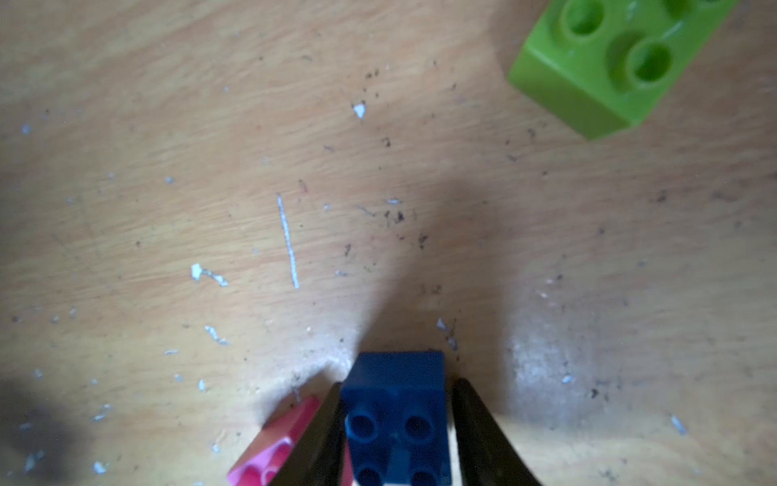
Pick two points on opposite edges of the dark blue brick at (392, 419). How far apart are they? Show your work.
Physical size: about 2.9 cm
Opposite edges: (345, 423), (446, 416)
Apparent size = sqrt((446 - 345)^2 + (423 - 416)^2) = 101 px
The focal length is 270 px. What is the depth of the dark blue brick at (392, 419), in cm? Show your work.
Distance = focal length * physical size / apparent size = 270 * 2.9 / 101 = 7.8 cm
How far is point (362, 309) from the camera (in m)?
0.099
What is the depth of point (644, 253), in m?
0.081
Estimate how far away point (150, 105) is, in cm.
10.2
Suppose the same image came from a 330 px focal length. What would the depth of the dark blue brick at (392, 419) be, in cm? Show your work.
Distance = focal length * physical size / apparent size = 330 * 2.9 / 101 = 9.5 cm
